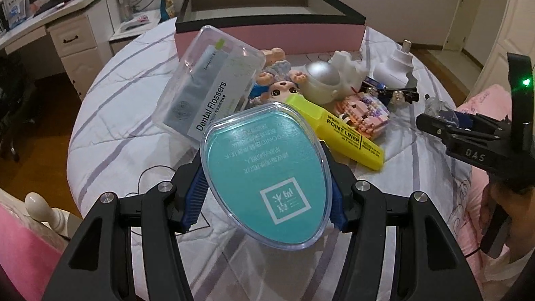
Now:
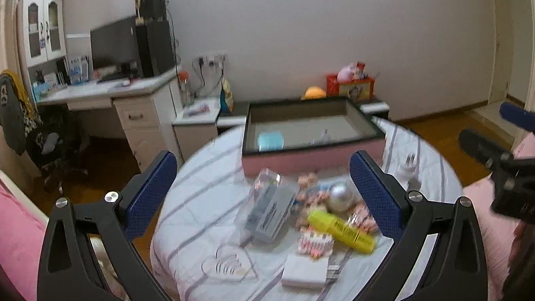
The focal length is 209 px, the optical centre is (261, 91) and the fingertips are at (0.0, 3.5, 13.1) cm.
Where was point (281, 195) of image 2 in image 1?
[234, 69]
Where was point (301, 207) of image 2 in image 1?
[266, 96]
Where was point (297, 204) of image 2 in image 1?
[259, 89]
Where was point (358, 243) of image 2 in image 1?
[363, 152]
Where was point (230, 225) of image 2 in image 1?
[156, 133]
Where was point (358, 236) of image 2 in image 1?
[362, 141]
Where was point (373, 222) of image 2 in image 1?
[378, 120]
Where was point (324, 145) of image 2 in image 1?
[288, 18]
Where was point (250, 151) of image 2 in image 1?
[187, 21]
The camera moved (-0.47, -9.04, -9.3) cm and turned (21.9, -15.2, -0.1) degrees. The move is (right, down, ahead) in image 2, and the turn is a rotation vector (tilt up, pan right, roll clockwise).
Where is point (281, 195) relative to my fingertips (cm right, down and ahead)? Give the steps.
Same point in image 1: (234, 69)
Lens distortion: too large to triangulate
Estimated depth ≈ 24.6 cm
Right of the camera ≈ 2.6 cm
Down from the camera ≈ 13.4 cm
Offset = (right, down, depth) − fingertips = (2.6, 13.4, 24.6) − (0.0, 3.5, 13.1) = (2.6, 9.9, 11.5) cm
Between the fingers? no
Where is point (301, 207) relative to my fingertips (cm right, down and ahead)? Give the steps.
Same point in image 1: (266, 96)
Lens distortion: too large to triangulate
Estimated depth ≈ 25.5 cm
Right of the camera ≈ 5.6 cm
Down from the camera ≈ 16.2 cm
Offset = (right, down, depth) − fingertips = (5.6, 16.2, 25.5) − (0.0, 3.5, 13.1) = (5.6, 12.7, 12.4) cm
Between the fingers? no
